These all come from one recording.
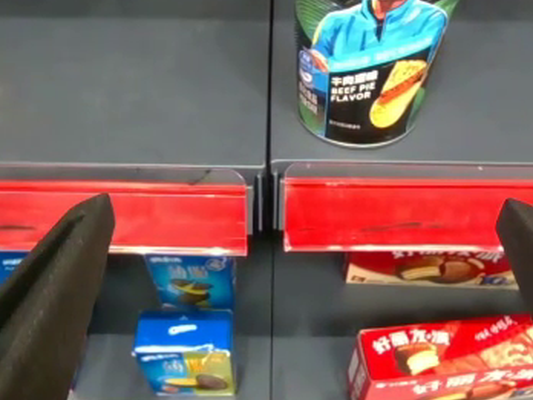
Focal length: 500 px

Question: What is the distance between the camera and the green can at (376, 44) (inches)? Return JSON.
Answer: {"estimate_in": 8.7}

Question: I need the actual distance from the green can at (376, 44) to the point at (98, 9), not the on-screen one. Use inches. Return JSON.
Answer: {"estimate_in": 8.6}

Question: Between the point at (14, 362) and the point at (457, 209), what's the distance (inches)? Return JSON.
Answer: {"estimate_in": 8.8}

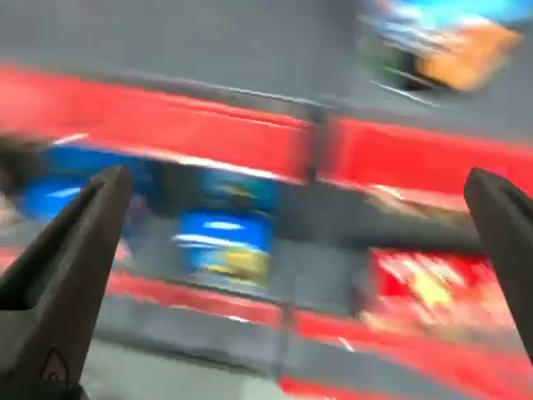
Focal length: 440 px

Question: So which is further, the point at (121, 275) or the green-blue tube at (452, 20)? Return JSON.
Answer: {"estimate": "point at (121, 275)"}

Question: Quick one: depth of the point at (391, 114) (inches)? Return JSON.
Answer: {"estimate_in": 8.9}

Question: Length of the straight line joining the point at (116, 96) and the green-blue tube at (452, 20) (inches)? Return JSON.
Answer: {"estimate_in": 6.7}

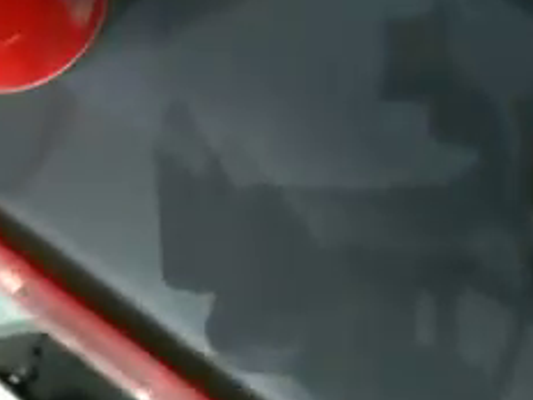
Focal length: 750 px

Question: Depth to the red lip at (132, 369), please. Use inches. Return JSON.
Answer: {"estimate_in": 9.0}

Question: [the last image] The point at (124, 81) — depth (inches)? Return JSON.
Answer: {"estimate_in": 9.5}

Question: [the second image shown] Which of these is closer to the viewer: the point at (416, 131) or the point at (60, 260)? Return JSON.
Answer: {"estimate": "point at (60, 260)"}

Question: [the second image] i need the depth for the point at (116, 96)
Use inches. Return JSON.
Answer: {"estimate_in": 9.2}

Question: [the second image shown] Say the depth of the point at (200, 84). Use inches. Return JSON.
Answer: {"estimate_in": 9.2}

